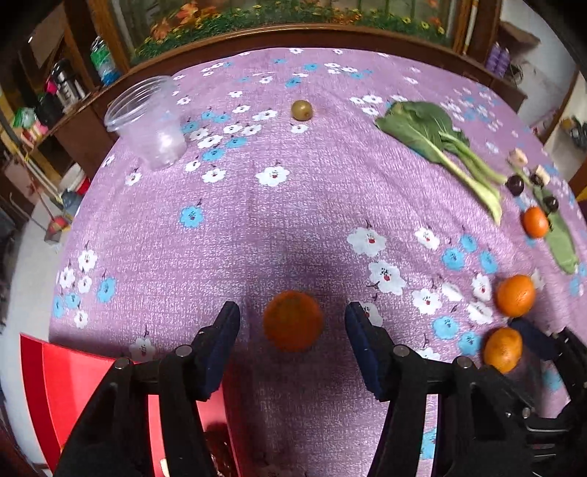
**distance camera the orange at (292, 320)
Report lengths in millimetres.**
109

**Estimate the extra distance from the camera to the surface at (280, 102) compared with the surface at (370, 260). Report lengths in millimetres.**
92

**Out of the surface at (174, 242) and the surface at (270, 355), which is closer in?**
surface at (270, 355)

**Please report the distance between the lens and the surface at (170, 250). Report lengths in millimetres.**
158

**the surface at (210, 354) further from lens than the surface at (211, 409)
Write 1 for yes and 0 for no.**
0

